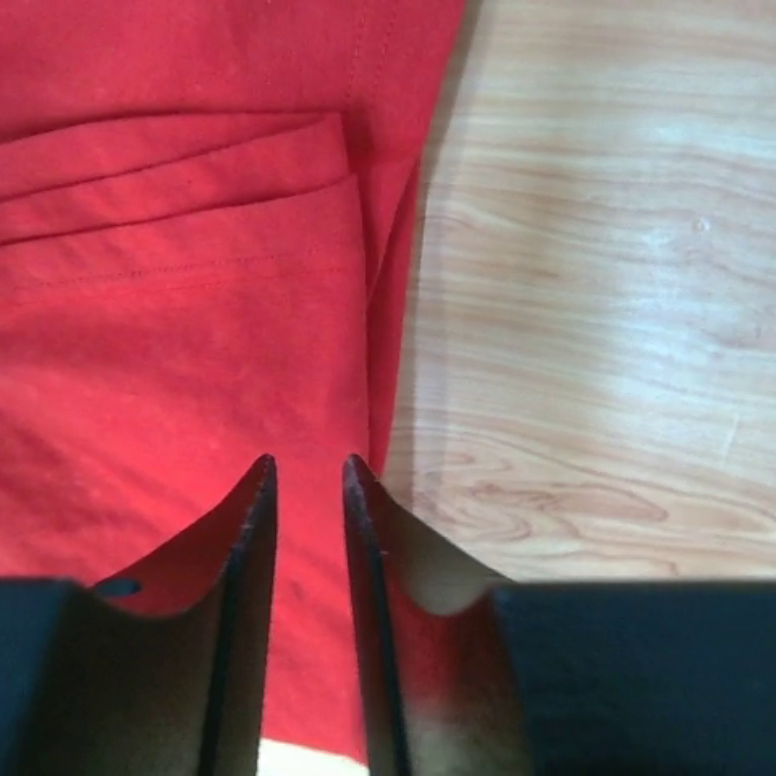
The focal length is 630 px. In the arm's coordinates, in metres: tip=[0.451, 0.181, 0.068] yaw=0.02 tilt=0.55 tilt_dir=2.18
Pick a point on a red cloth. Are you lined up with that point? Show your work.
Red cloth: at (107, 235)
Going straight down, the gripper lands at: (341, 424)
Offset right in the picture: about -0.067 m
Offset up in the picture: about 0.047 m
Picture right, in the arm's axes = (cos(yaw), sin(yaw)) = (cos(0.02), sin(0.02)) = (1.000, 0.020)
Picture up, in the arm's axes = (-sin(yaw), cos(yaw)) = (-0.020, 1.000)
Move = offset right * picture right + offset up * picture up = -0.067 * (1.000, 0.020) + 0.047 * (-0.020, 1.000) = (-0.068, 0.046) m
Target = tip + move = (0.451, 0.181) + (-0.068, 0.046) = (0.383, 0.227) m
Distance to move = sqrt((-0.068)^2 + 0.046^2) = 0.082 m
Lined up (within 0.02 m)? 0.082 >= 0.02, so no
